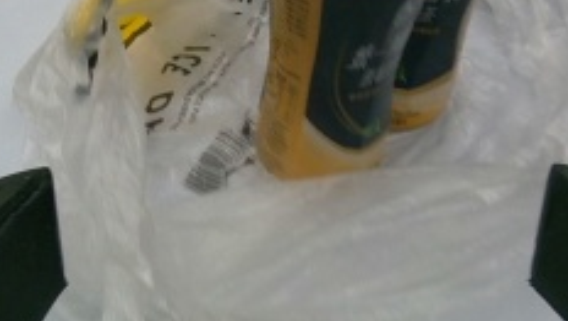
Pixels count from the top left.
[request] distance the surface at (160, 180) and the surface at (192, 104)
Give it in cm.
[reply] 4.7
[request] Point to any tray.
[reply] not visible
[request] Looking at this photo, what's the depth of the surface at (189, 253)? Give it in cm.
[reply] 21.2
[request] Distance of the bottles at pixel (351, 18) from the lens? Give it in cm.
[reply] 17.6
